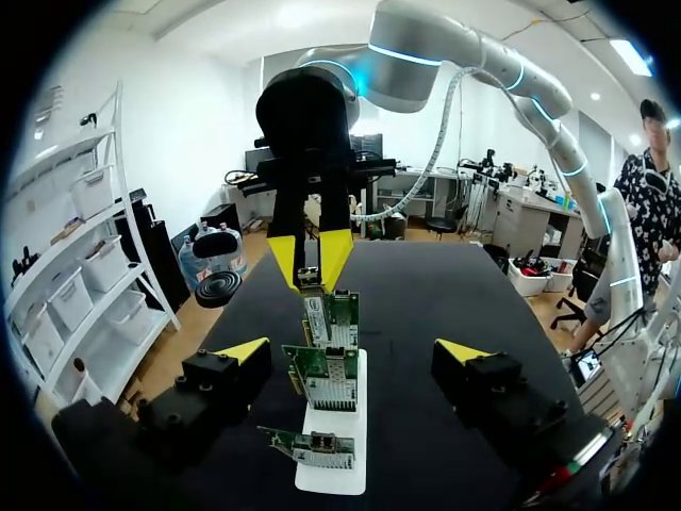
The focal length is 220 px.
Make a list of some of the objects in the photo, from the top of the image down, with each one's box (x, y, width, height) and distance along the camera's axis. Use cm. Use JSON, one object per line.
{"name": "black computer monitor", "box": [350, 134, 33, 26], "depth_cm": 243.7}
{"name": "black computer monitor", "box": [245, 148, 28, 24], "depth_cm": 280.5}
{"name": "black office chair", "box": [427, 204, 41, 37], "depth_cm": 188.5}
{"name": "black office chair", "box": [193, 232, 49, 77], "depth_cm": 109.9}
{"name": "white storage bin", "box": [508, 259, 42, 38], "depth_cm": 141.3}

